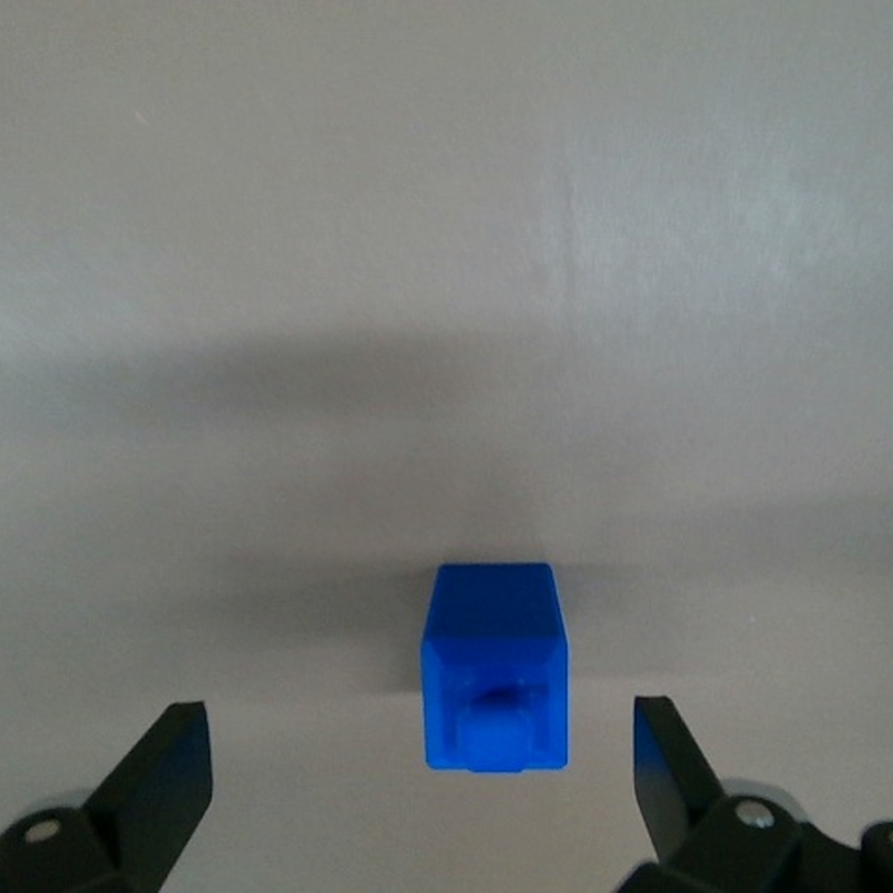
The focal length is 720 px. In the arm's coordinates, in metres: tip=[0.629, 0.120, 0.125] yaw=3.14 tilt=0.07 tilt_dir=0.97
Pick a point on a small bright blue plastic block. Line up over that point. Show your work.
Small bright blue plastic block: at (495, 646)
Going straight down, the gripper lands at: (463, 519)
Offset right in the image ≈ 0.013 m
Offset up in the image ≈ -0.022 m
Image right, in the arm's axes = (cos(yaw), sin(yaw)) = (cos(3.14), sin(3.14)) = (-1.000, 0.002)
Image up, in the arm's axes = (-sin(yaw), cos(yaw)) = (-0.002, -1.000)
Move = offset right * image right + offset up * image up = 0.013 * (-1.000, 0.002) + (-0.022) * (-0.002, -1.000) = (-0.013, 0.022) m
Target = tip + move = (0.629, 0.120) + (-0.013, 0.022) = (0.616, 0.142) m
Distance to move = sqrt((-0.013)^2 + 0.022^2) = 0.026 m
Already lined up (within 0.02 m)? 0.026 >= 0.02, so no
